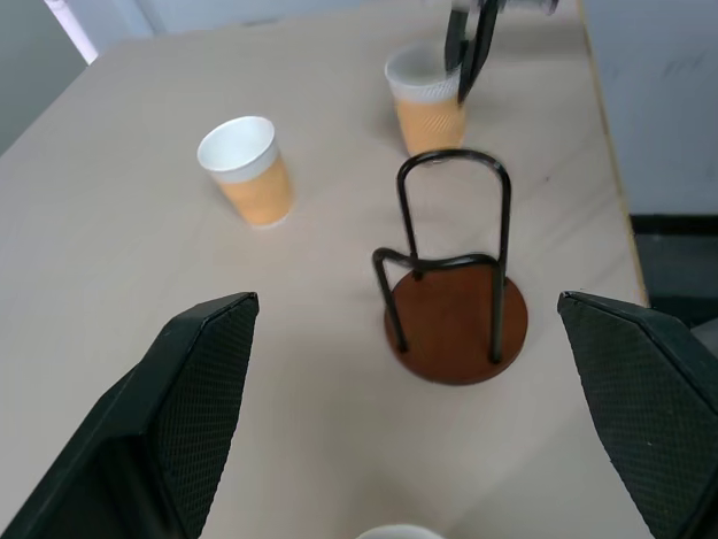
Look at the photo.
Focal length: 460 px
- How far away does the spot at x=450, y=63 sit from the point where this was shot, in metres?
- 0.367 metres
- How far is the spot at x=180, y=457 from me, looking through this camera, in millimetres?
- 65 millimetres
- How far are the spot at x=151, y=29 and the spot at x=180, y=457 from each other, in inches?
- 45.8 inches
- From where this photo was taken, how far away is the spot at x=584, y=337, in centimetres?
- 9.3 centimetres
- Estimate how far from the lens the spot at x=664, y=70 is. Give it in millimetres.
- 806 millimetres
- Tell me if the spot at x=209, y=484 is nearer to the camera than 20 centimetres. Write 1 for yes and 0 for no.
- 1
